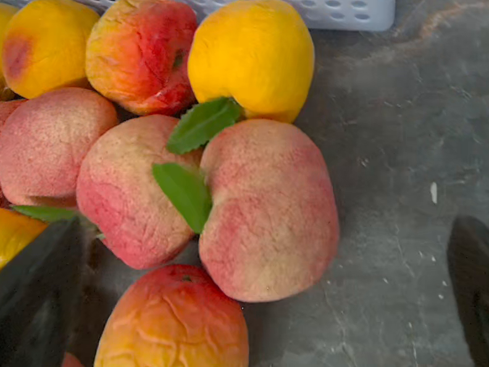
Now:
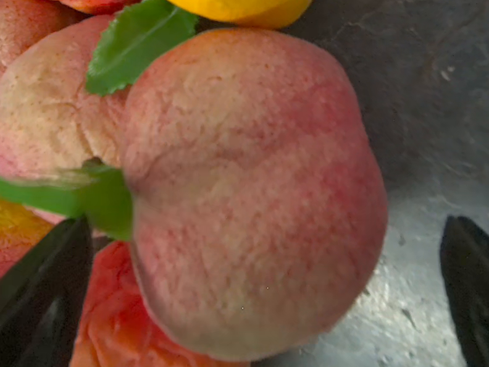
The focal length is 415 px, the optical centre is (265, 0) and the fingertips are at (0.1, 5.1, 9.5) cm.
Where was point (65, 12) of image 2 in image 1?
[119, 112]
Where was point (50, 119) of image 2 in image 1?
[148, 162]
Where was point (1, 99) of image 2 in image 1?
[108, 150]
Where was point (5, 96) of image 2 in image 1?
[111, 148]
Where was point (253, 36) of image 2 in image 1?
[277, 122]
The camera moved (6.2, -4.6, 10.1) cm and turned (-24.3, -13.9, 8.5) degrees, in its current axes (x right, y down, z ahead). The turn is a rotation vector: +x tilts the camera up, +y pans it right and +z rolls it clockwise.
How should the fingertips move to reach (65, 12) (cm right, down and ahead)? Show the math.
In image 1: (119, 112)
Lens distortion: small
Corrected for the turn = (119, 112) rotated by (24.3, 13.9, -8.5) degrees = (233, -57)
Parallax in x = 233 − 65 = 168 px
Pixels from centre = 233 − 265 = -32 px
Depth = (focal length × move right − pixels from centre × move ahead) / parallax = (415 × 6.2 − (-32) × 10.1) / 168 = (2573 − (-323.2)) / 168 = 2896.2 / 168 = 17.2 cm
Right of the camera = (x − centre x) × depth / focal length = (65 − 265) × 17.2 / 415 = -8.3 cm
Down from the camera = (y − centre y) × depth / focal length = (12 − 0) × 17.2 / 415 = 0.5 cm
From the fingertips = (right, down, depth) − fingertips = (-8.3, 0.5, 17.2) − (0.1, 5.1, 9.5) = (-8.4, -4.6, 7.7) cm
Between the fingers? no
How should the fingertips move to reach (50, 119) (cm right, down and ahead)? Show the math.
In image 1: (148, 162)
Lens distortion: small
Corrected for the turn = (148, 162) rotated by (24.3, 13.9, -8.5) degrees = (267, -17)
Parallax in x = 267 − 50 = 217 px
Pixels from centre = 267 − 265 = 2 px
Depth = (focal length × move right − pixels from centre × move ahead) / parallax = (415 × 6.2 − 2 × 10.1) / 217 = (2573 − 20.2) / 217 = 2552.8 / 217 = 11.8 cm
Right of the camera ≈ -6.1 cm
Down from the camera ≈ 3.2 cm
From the fingertips = (right, down, depth) − fingertips = (-6.1, 3.2, 11.8) − (0.1, 5.1, 9.5) = (-6.2, -1.9, 2.3) cm
Between the fingers? no
